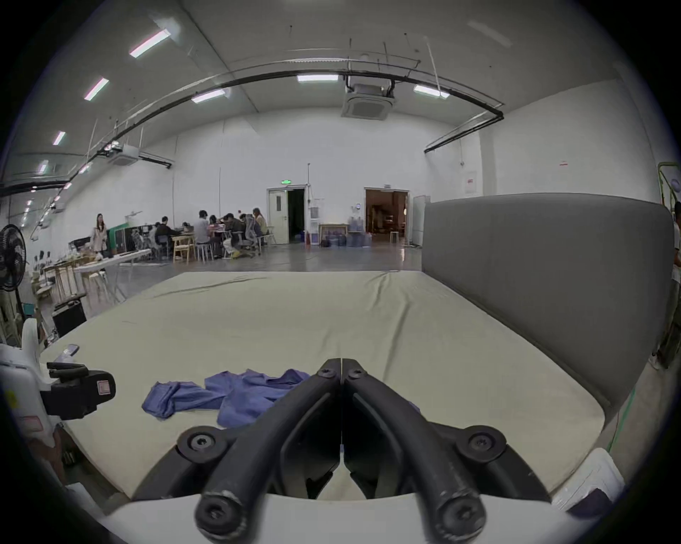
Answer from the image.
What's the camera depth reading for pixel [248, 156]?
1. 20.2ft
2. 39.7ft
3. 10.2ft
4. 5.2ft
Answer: 1.
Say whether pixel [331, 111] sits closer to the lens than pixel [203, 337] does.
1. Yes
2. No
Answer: 2.
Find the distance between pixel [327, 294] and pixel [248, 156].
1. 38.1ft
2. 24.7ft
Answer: 2.
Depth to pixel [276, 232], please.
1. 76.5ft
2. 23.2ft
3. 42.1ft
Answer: 2.
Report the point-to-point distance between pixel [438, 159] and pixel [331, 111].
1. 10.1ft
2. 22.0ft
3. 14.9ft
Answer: 3.
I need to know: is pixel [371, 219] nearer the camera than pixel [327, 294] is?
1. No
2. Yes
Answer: 1.
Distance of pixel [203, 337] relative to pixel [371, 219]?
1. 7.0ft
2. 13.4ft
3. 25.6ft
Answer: 3.
